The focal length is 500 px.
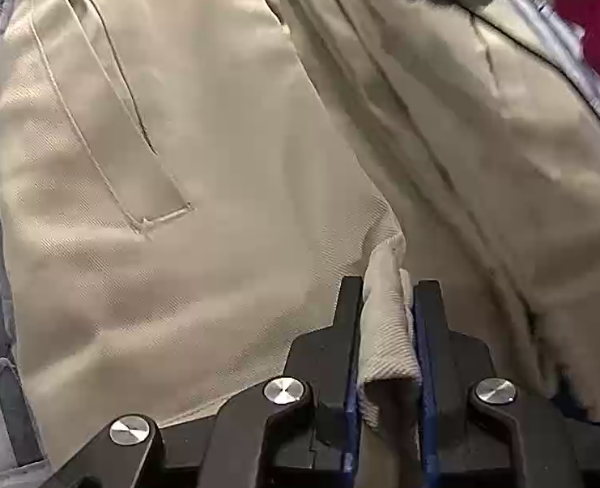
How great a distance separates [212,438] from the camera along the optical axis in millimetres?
72

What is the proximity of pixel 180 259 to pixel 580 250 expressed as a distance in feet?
0.57

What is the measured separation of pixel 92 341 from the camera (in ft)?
0.47

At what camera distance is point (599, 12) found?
14.0 centimetres

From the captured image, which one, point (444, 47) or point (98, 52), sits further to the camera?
point (444, 47)

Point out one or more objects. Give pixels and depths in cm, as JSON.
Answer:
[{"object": "beige trousers", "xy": [191, 110], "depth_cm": 19.0}]

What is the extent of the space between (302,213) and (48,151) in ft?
0.32

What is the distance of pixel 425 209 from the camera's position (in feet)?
0.67

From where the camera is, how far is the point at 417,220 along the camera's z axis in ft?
0.65

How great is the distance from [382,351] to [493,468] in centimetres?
3.7

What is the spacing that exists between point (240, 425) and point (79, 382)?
8.6 centimetres

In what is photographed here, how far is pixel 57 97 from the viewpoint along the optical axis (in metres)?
0.18

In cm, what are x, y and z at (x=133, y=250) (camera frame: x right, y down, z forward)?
(-5.5, 0.3, 15.9)

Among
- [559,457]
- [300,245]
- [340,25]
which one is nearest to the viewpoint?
[559,457]

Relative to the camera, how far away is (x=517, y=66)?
0.860ft

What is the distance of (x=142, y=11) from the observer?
20.3cm

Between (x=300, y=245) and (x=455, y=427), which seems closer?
(x=455, y=427)

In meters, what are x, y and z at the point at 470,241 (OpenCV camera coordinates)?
(0.070, 0.000, 0.197)
